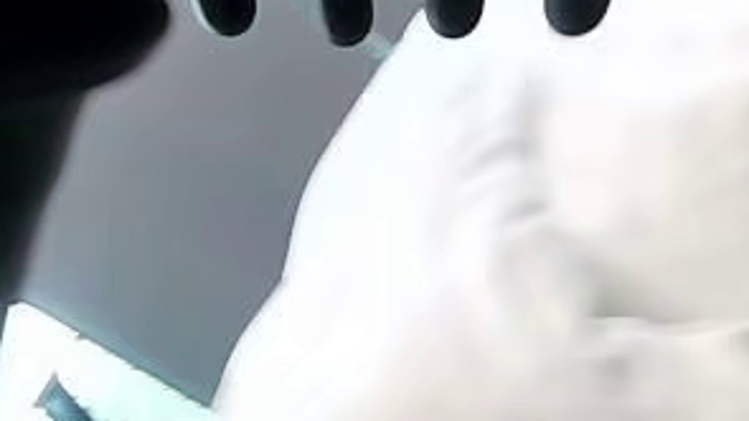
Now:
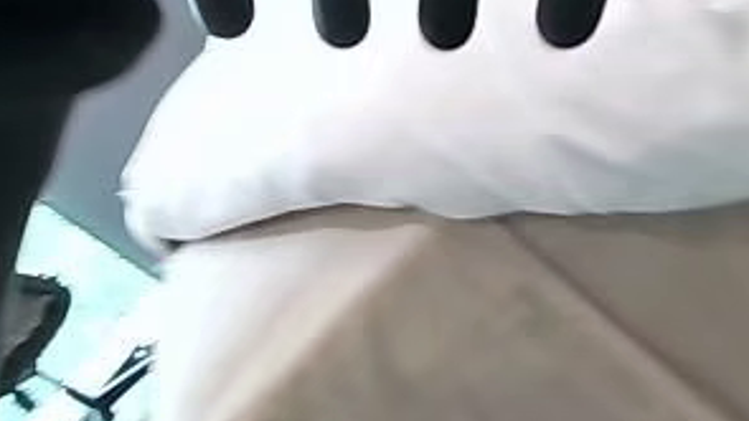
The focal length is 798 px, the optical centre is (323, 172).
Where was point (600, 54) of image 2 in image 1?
[545, 349]
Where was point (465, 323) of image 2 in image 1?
out of view
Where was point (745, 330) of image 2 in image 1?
out of view
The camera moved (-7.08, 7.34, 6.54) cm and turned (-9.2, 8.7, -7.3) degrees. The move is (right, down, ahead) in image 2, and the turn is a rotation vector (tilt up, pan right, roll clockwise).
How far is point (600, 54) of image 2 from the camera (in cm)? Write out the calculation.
In image 1: (545, 349)
Lens distortion: small
Corrected for the turn = (545, 349) rotated by (9.2, -8.7, 7.3) degrees = (400, 233)
Parallax in x = 400 - 600 = -200 px
Pixels from centre = 400 - 323 = 77 px
Depth = (focal length * move right - pixels from centre * move ahead) / parallax = (798 * (-7.08) - 77 * 6.54) / (-200) = (-5649.84 - 503.58) / (-200) = -6153.42 / (-200) = 30.8 cm
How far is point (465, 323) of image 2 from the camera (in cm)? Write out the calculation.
In image 1: out of view, so can't triangulate
Depth by eye ~ 35.1 cm
